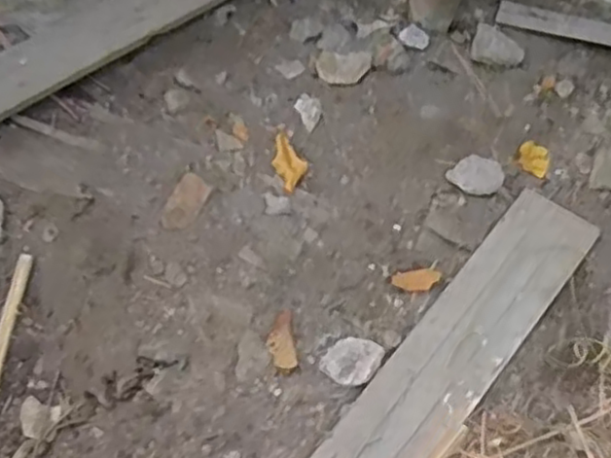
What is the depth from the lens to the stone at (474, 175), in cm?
89.9
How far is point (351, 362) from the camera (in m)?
0.808
